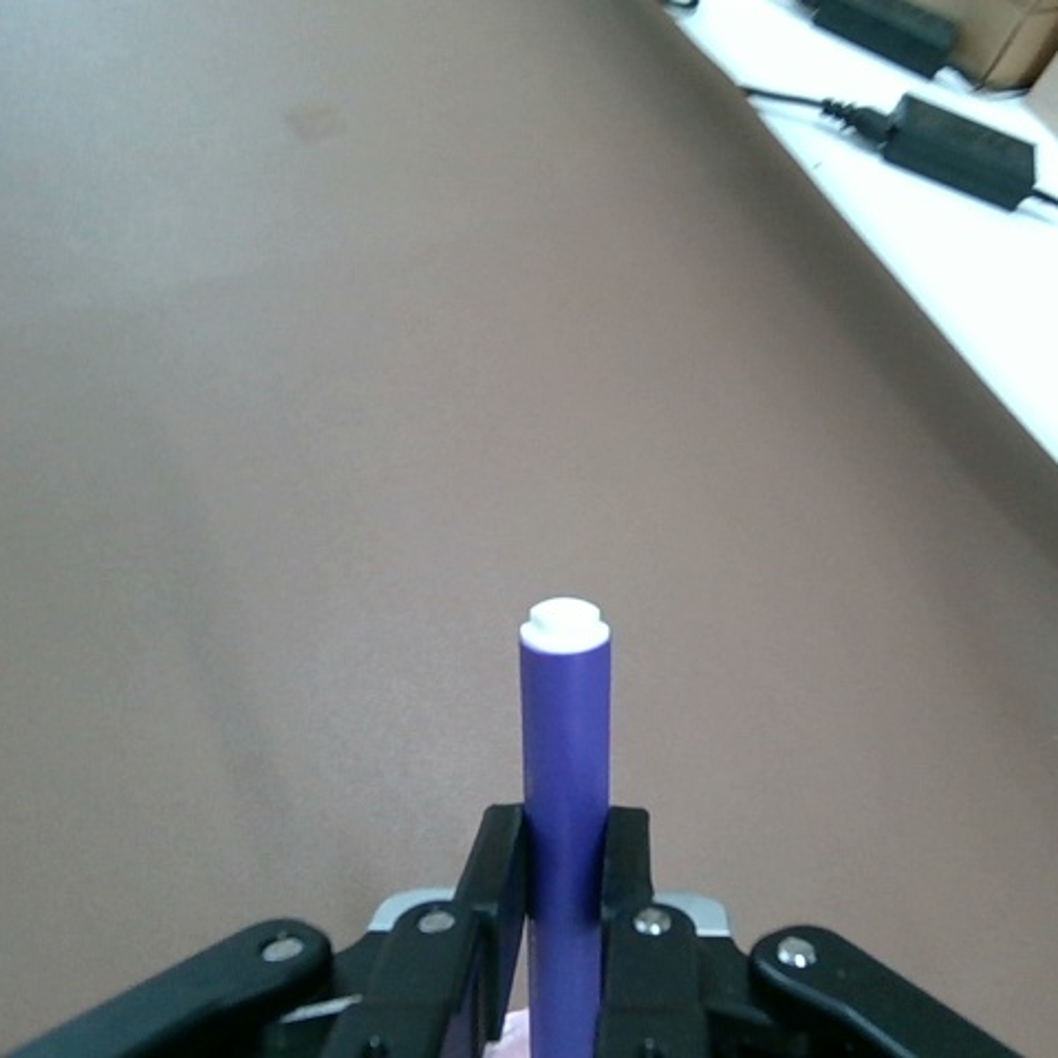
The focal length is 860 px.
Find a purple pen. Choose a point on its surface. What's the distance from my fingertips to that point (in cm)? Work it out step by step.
Where the fingertips would meet: at (563, 861), depth ≈ 16.4 cm
Purple pen: at (563, 633), depth ≈ 14.2 cm
Ahead = object depth - fingertip depth = 14.2 - 16.4 = -2.2 cm
Right of the fingertips ≈ 0.1 cm
Down from the fingertips ≈ -4.6 cm
Total distance = √(ahead² + right² + down²) = √((-2.2)² + 0.1² + (-4.6)²) = 5.1 cm
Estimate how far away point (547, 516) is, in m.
0.38
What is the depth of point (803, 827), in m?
0.34
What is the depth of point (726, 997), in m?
0.11
